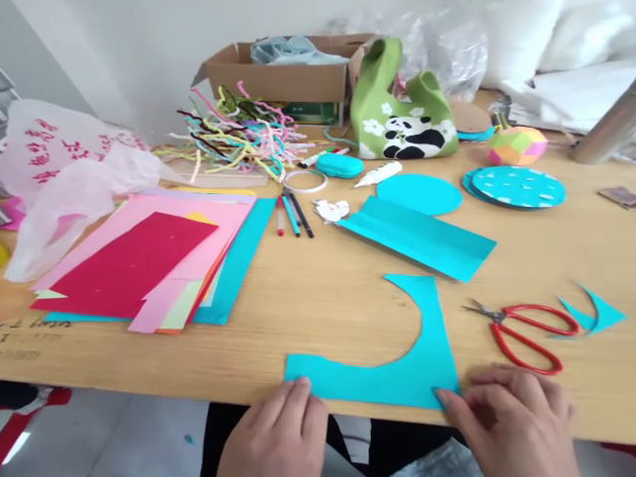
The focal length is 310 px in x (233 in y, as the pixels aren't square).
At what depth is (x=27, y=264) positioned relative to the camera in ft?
1.407

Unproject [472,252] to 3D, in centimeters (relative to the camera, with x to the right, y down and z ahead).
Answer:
(20.7, 2.5, 42.1)

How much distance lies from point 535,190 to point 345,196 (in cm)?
32.3

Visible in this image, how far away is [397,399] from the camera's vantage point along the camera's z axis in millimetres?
306

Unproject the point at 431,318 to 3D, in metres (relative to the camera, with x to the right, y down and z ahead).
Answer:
(0.135, 0.126, 0.374)

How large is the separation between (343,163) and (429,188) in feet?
0.561

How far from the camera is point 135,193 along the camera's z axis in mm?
571

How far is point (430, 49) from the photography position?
2.487ft

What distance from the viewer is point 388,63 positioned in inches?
23.24

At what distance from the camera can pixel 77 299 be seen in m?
0.409

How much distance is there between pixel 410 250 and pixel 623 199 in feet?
1.322

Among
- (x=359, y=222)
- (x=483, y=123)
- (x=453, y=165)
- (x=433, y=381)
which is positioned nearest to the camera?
(x=433, y=381)

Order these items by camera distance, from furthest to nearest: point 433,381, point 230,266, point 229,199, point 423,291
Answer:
point 229,199 > point 230,266 > point 423,291 > point 433,381

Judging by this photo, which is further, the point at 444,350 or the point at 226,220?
the point at 226,220

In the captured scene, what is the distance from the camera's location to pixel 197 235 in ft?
1.582

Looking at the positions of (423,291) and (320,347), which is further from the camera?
(423,291)

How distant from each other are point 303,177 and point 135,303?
398 millimetres

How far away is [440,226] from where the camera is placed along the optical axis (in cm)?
46.1

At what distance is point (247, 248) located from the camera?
18.41 inches

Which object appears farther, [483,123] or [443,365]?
[483,123]

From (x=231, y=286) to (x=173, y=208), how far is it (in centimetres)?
24.1

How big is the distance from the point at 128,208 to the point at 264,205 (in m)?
0.243

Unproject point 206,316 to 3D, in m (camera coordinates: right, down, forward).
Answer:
(-0.137, 0.126, 0.379)
